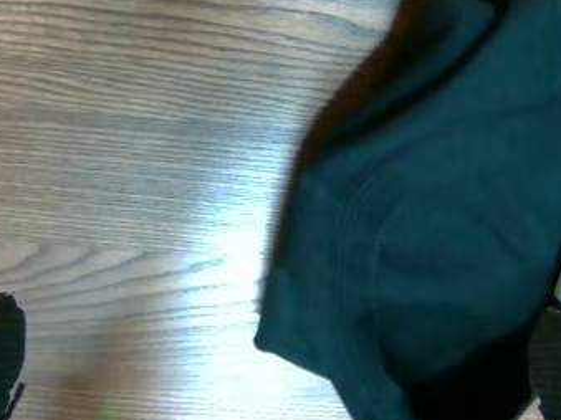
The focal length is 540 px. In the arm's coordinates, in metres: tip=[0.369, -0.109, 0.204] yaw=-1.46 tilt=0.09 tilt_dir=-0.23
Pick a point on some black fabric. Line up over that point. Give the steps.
Black fabric: at (517, 151)
Where the gripper would land: (268, 56)
Gap right in the image ≈ 0.134 m
Gap up in the image ≈ -0.047 m
Image right, in the arm's axes = (cos(yaw), sin(yaw)) = (cos(-1.46), sin(-1.46)) = (0.111, -0.994)
Image up, in the arm's axes = (-sin(yaw), cos(yaw)) = (0.994, 0.111)
Move = gap right × image right + gap up × image up = 0.134 × (0.111, -0.994) + (-0.047) × (0.994, 0.111) = (-0.032, -0.138) m
New position = tip + move = (0.369, -0.109) + (-0.032, -0.138) = (0.337, -0.247) m
Distance to move = √((-0.032)² + (-0.138)²) = 0.142 m
Lined up before moving (within 0.02 m)? 0.142 ≥ 0.02, so no
